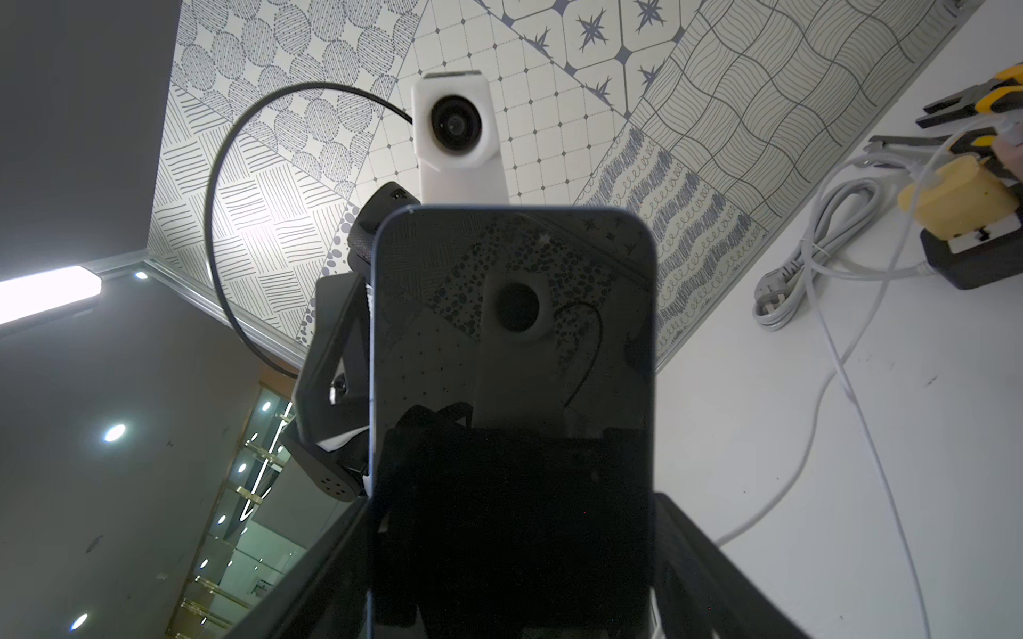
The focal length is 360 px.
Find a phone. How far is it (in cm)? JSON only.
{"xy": [513, 307], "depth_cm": 9.0}
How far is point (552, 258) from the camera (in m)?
0.091
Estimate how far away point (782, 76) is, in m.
0.524
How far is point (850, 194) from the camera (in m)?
0.399
